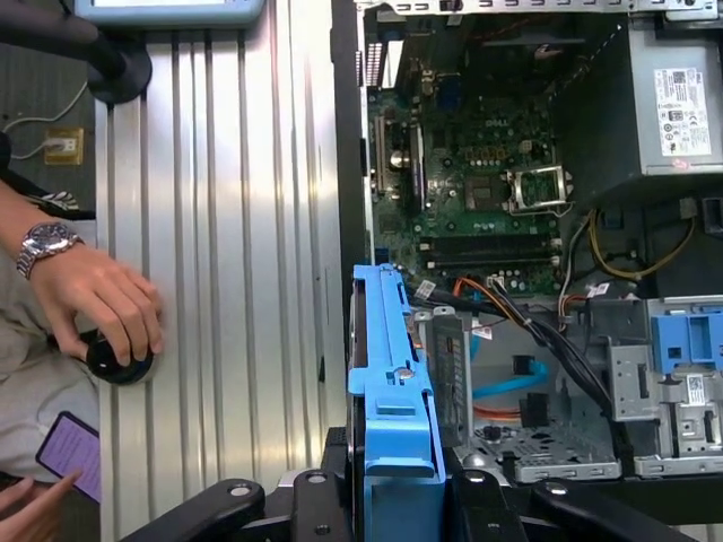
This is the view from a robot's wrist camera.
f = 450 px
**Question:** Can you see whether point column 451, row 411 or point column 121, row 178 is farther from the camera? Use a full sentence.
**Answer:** Seen from the camera, of point column 451, row 411 and point column 121, row 178 the further one is point column 121, row 178.

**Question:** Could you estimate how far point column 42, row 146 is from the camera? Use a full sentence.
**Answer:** From the viewpoint of this photo, point column 42, row 146 is 136.9 cm away.

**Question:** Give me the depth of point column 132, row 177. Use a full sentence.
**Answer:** The camera is separated from point column 132, row 177 by 53.1 cm.

